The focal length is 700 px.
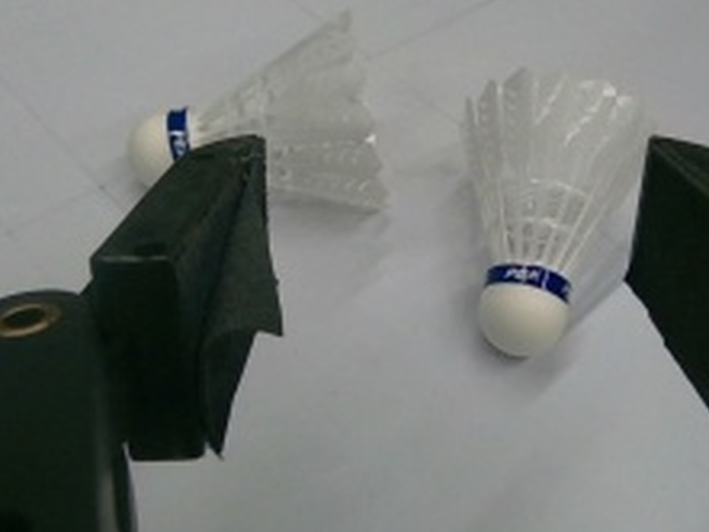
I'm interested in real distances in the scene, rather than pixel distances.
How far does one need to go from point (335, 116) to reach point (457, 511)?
0.110 meters

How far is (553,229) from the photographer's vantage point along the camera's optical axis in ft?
0.640

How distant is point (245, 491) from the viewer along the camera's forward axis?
178 mm

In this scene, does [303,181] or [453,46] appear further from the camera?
[453,46]

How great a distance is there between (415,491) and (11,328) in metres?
0.128

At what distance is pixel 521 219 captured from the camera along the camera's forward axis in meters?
0.197

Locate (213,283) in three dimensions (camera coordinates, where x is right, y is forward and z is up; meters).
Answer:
(-0.017, 0.089, -0.002)

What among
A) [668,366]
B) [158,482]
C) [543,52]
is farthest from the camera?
[543,52]

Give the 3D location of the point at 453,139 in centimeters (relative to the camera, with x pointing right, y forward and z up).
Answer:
(3.8, 26.2, 4.8)

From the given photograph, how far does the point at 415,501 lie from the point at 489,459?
0.024m

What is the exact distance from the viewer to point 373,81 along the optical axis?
0.912ft

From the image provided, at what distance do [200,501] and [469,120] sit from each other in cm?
13.2

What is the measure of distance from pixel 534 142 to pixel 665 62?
0.157 meters

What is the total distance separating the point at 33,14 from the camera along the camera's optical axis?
28.0 centimetres

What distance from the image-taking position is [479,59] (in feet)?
0.968

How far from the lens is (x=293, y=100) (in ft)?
0.651

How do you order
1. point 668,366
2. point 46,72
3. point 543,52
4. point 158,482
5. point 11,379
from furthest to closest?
point 543,52 → point 46,72 → point 668,366 → point 158,482 → point 11,379

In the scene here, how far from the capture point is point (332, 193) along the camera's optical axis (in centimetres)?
21.5

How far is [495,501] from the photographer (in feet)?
0.594

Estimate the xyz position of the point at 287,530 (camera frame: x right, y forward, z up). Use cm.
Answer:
(-1.6, 17.3, -6.4)

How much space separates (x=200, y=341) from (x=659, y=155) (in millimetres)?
68

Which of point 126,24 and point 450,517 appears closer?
point 450,517

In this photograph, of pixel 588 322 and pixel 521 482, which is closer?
pixel 521 482
